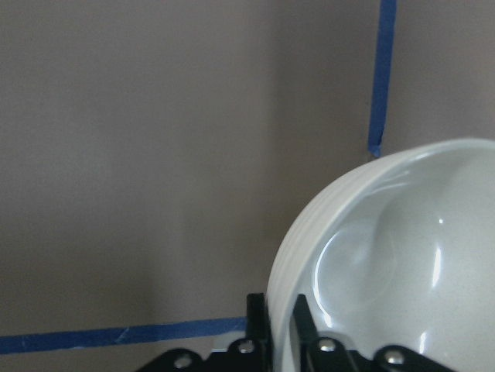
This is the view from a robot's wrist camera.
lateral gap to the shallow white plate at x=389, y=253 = Right by 6.9 cm
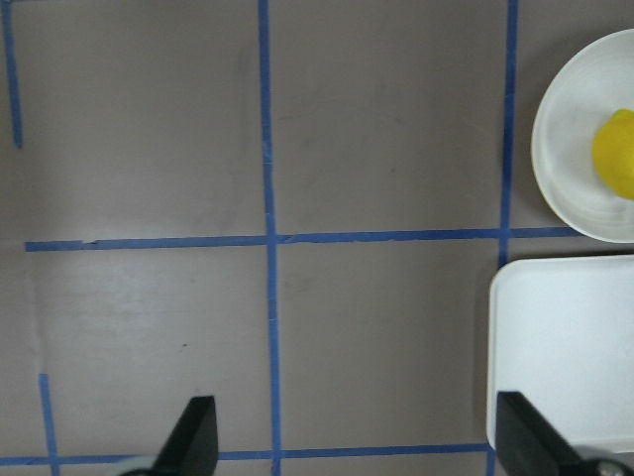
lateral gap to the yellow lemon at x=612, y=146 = Right by 24.9 cm
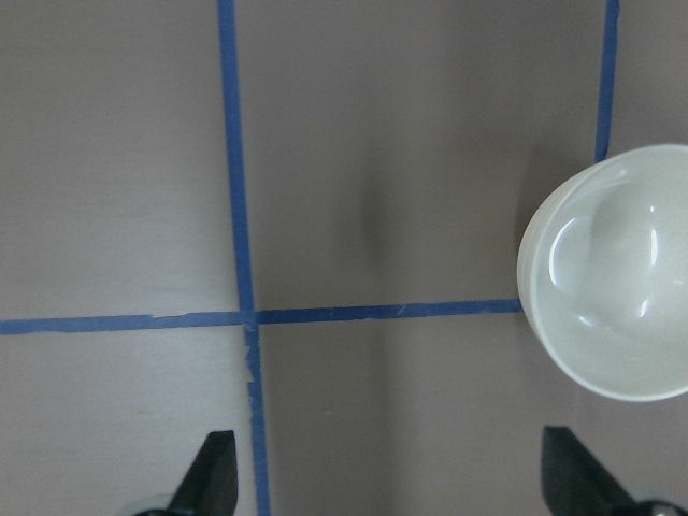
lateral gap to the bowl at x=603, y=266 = Right by 16.7 cm
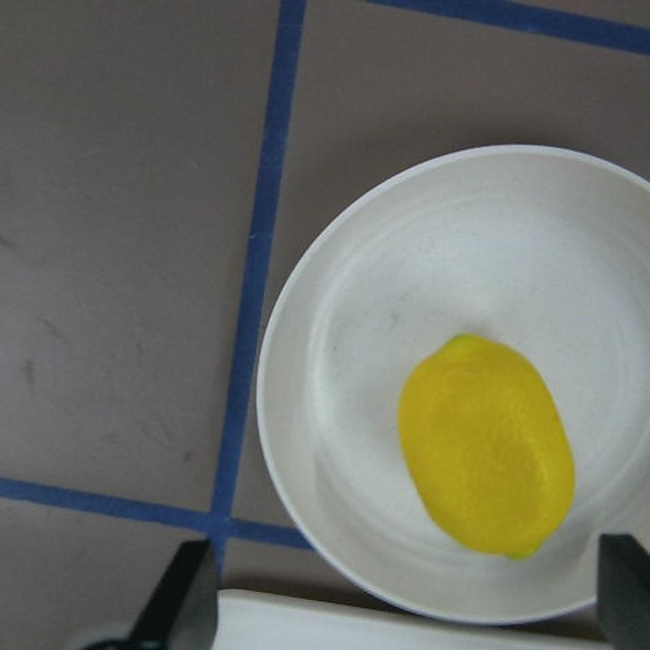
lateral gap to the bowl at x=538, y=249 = Right by 6.4 cm
